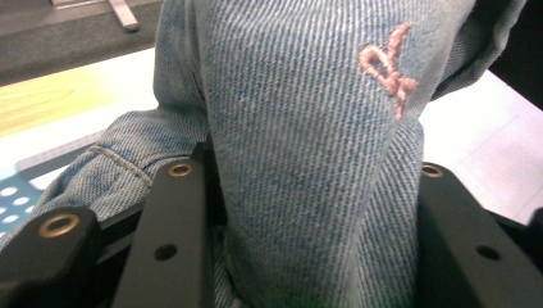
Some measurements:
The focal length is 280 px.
Prompt: Give me the range from the camera to the spot at pixel (290, 211). (in mm) Leave out the unit.
Response: 62

Prompt: Can you tell me which is farther away, the spot at pixel (293, 207) or the spot at pixel (452, 94)?
Response: spot at pixel (452, 94)

Prompt: How far into the scene is the spot at pixel (199, 205), counting from the camera? (in mm) Leave out the unit.
Response: 65

Prompt: Quick one: depth of the spot at pixel (165, 207)? (in mm) Leave out the unit.
Response: 65

